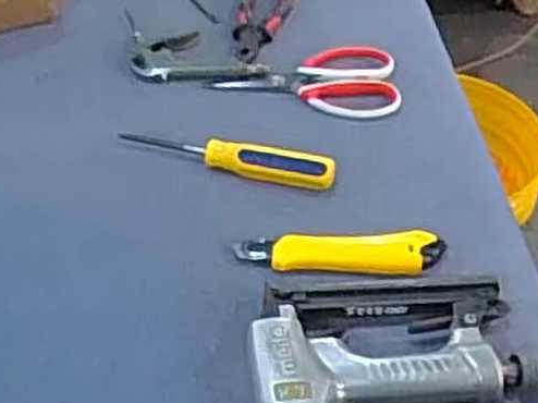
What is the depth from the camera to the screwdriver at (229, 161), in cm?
75.1
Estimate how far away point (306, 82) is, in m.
0.819
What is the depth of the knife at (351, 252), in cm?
67.5
